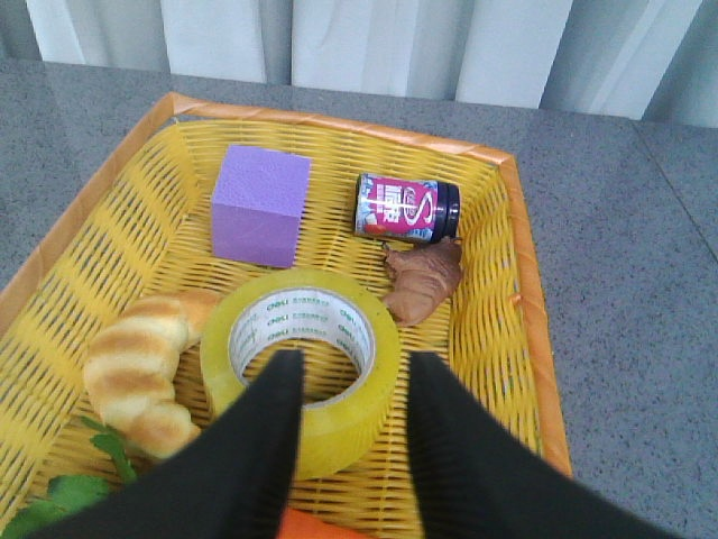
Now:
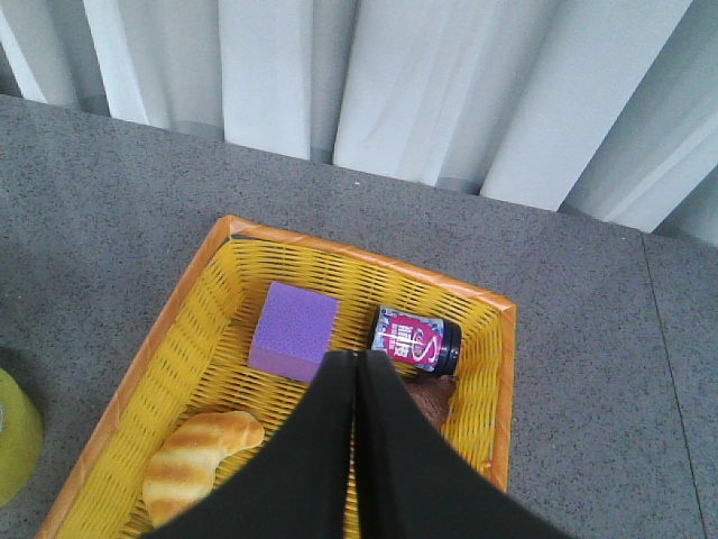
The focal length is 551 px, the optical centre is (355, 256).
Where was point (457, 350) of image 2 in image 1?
[455, 210]
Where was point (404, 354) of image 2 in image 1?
[395, 218]
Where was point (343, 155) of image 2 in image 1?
[302, 71]
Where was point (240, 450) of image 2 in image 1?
[211, 330]
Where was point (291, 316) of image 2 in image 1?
[256, 174]
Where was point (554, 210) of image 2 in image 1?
[536, 107]
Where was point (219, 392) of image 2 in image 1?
[180, 284]
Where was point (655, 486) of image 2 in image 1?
[716, 336]
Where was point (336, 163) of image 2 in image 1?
[295, 83]
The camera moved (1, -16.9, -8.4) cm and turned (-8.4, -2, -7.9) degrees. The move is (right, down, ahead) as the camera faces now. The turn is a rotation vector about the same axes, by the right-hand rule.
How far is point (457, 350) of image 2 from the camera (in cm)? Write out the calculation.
In image 1: (455, 210)
Lens distortion: small
Corrected for the turn = (455, 210) rotated by (8.4, 2, 7.9) degrees = (489, 143)
Parallax in y = 143 - 350 = -207 px
Pixels from centre = 143 - 256 = -113 px
Depth = (focal length * move down - pixels from centre * move ahead) / parallax = (551 * (-16.9) - (-113) * (-8.4)) / (-207) = (-9311.9 - 949.2) / (-207) = -10261.1 / (-207) = 49.6 cm
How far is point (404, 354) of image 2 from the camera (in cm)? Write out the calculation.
In image 1: (395, 218)
Lens distortion: small
Corrected for the turn = (395, 218) rotated by (8.4, 2, 7.9) degrees = (426, 143)
Parallax in y = 143 - 354 = -211 px
Pixels from centre = 143 - 256 = -113 px
Depth = (focal length * move down - pixels from centre * move ahead) / parallax = (551 * (-16.9) - (-113) * (-8.4)) / (-211) = (-9311.9 - 949.2) / (-211) = -10261.1 / (-211) = 48.6 cm
